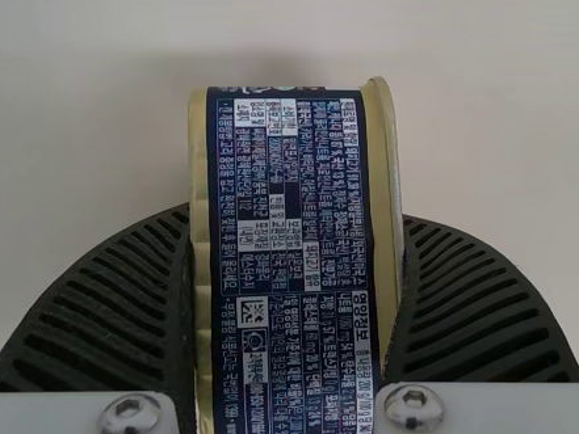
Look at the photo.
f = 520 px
[request] between the can at <293, 329> and the point at <487, 54> which is further from camera
It may not be in the frame, in which case answer "n/a".
[reply] point at <487, 54>
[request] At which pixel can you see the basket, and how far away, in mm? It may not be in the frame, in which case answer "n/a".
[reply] n/a
[request] Say which is nearer to the lens: the point at <478, 253> or the point at <491, 26>.
[reply] point at <478, 253>
